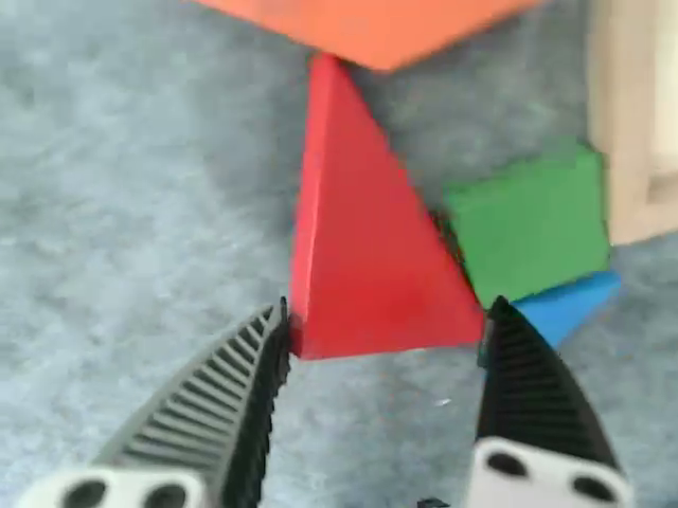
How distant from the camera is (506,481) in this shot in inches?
2.76

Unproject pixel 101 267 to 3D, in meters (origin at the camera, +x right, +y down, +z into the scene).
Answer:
(-0.066, 0.004, 0.133)

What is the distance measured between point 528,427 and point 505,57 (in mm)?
79

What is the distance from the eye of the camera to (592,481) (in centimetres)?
7.1

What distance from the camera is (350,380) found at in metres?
0.16

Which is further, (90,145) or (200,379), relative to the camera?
(90,145)

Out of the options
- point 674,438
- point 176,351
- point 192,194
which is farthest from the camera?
point 674,438

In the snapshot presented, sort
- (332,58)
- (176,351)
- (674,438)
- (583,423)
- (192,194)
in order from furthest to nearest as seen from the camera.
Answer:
(674,438) > (176,351) > (192,194) > (332,58) > (583,423)

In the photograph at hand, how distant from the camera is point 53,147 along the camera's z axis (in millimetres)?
116

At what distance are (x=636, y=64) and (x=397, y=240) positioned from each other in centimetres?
6.8

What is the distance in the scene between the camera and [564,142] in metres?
0.12

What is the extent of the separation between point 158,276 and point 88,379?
0.05m

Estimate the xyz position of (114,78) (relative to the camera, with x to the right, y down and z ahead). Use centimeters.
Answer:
(-5.0, -4.0, 10.9)

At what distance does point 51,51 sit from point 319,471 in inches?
6.19

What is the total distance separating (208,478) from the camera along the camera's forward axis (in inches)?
2.88

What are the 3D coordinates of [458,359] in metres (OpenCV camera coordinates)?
(0.039, 0.034, 0.156)

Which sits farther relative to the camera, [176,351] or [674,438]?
[674,438]

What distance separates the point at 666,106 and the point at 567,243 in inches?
1.58

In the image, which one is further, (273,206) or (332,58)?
(273,206)

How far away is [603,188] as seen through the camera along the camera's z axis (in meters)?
0.12

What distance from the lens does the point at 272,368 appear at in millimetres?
104

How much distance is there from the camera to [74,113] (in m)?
0.11

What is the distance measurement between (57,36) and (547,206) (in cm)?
12.0
